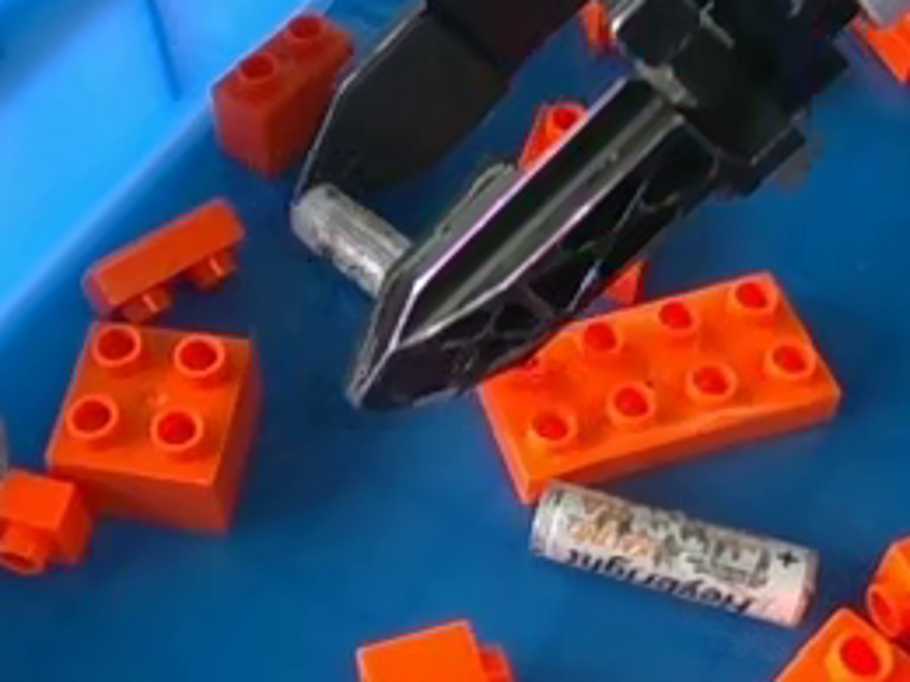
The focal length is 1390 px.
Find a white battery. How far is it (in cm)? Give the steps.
Location: (687, 557)
Edge pixels: (538, 518), (812, 591)
Size in the image = sqrt((812 - 538)^2 + (591 - 518)^2) = 284 px
Real size ≈ 4.4 cm
Depth = focal length * real size / size in the image = 1390 * 4.4 / 284 = 21.5 cm
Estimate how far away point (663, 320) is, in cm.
24.9
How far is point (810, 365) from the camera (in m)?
0.24
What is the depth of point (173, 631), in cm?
22.7
